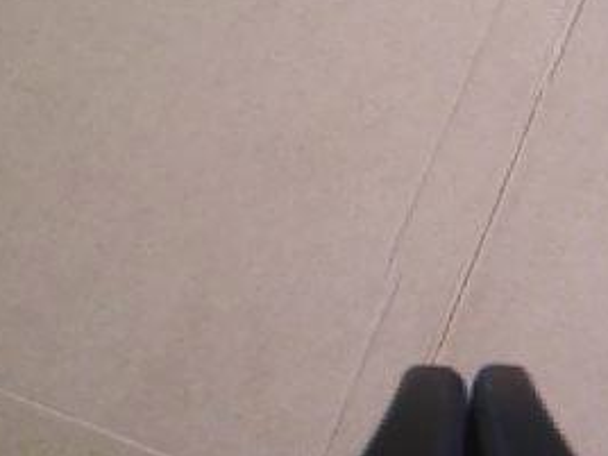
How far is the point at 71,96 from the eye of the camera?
0.319m

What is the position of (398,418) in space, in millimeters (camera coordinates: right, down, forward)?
(9, 18, 106)

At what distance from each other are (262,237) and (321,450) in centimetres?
5.8

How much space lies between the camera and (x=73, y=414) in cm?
29.6

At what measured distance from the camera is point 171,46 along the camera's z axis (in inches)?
12.69

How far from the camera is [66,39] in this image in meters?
0.324

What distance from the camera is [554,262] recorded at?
0.301 meters

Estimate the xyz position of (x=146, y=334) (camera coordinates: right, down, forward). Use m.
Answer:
(-0.040, 0.027, 0.300)

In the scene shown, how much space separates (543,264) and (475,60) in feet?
0.207

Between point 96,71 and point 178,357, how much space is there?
8.4 cm

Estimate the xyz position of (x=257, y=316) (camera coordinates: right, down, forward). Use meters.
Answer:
(-0.012, 0.023, 0.300)

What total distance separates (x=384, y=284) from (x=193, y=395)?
0.056 metres

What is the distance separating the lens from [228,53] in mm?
321

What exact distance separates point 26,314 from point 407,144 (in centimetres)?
10.9

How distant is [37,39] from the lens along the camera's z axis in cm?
32.5

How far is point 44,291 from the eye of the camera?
30.4 cm

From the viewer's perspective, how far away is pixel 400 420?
0.344 feet

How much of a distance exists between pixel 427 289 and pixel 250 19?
94 millimetres
